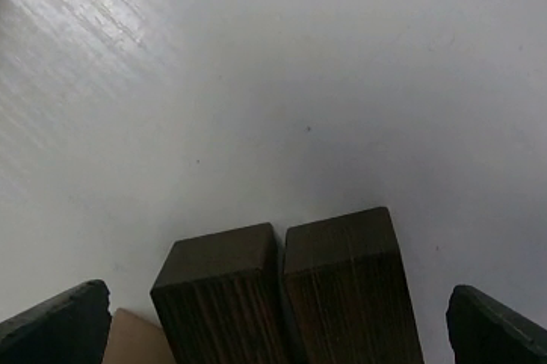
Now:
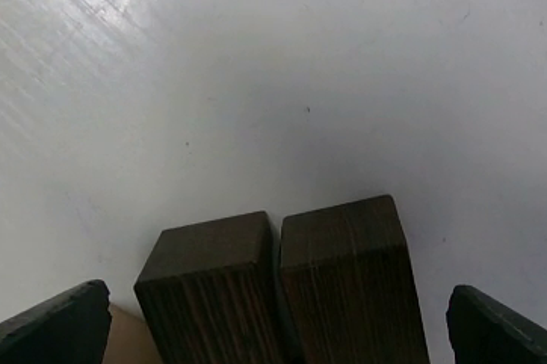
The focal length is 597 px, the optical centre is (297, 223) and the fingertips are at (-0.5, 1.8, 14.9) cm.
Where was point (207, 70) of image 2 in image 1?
[216, 94]
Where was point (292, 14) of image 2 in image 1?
[293, 42]
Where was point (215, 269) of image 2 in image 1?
[224, 275]
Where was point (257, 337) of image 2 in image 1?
[263, 338]
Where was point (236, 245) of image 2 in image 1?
[243, 253]
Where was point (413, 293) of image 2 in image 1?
[407, 297]
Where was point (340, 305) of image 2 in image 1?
[340, 308]
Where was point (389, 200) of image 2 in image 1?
[385, 211]
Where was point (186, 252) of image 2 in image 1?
[197, 261]
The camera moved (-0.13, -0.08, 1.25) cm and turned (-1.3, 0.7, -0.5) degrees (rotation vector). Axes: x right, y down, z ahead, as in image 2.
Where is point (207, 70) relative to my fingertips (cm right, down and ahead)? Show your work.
Same point in image 1: (216, 94)
Lens distortion: small
With the camera's turn undone = (216, 94) rotated by (1.3, -0.7, 0.5) degrees = (209, 79)
Parallax in y = 79 - 70 = 9 px, too small to triangulate
Depth by eye: about 14.2 cm
Right of the camera = (x - centre x) * depth / focal length = (207 - 297) * 14.2 / 597 = -2.1 cm
Down from the camera = (y - centre y) * depth / focal length = (70 - 223) * 14.2 / 597 = -3.6 cm
From the fingertips = (right, down, depth) - fingertips = (-2.1, -3.6, 14.2) - (-0.5, 1.8, 14.9) = (-1.6, -5.4, -0.7) cm
Between the fingers? no
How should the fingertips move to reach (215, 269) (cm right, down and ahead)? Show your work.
Same point in image 1: (224, 275)
Lens distortion: small
With the camera's turn undone = (224, 275) rotated by (1.3, -0.7, 0.5) degrees = (216, 261)
Parallax in y = 261 - 269 = -8 px, too small to triangulate
Depth by eye: about 13.4 cm
Right of the camera = (x - centre x) * depth / focal length = (215 - 297) * 13.4 / 597 = -1.8 cm
Down from the camera = (y - centre y) * depth / focal length = (269 - 223) * 13.4 / 597 = 1.0 cm
From the fingertips = (right, down, depth) - fingertips = (-1.8, 1.0, 13.4) - (-0.5, 1.8, 14.9) = (-1.3, -0.8, -1.5) cm
Between the fingers? maybe
